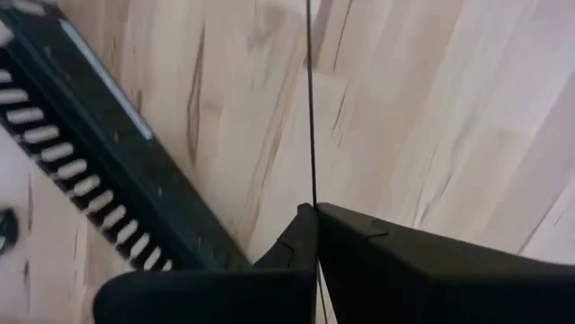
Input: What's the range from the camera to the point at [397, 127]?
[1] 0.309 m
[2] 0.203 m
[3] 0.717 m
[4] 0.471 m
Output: [2] 0.203 m
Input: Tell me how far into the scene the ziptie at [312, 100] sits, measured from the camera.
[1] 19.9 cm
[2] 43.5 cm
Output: [1] 19.9 cm
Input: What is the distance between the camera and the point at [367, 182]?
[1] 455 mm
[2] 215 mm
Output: [2] 215 mm
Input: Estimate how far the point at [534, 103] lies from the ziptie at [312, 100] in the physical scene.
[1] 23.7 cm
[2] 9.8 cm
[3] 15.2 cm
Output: [3] 15.2 cm
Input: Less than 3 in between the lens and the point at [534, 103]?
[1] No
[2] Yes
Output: [1] No
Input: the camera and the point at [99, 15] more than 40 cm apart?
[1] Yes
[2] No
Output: [2] No
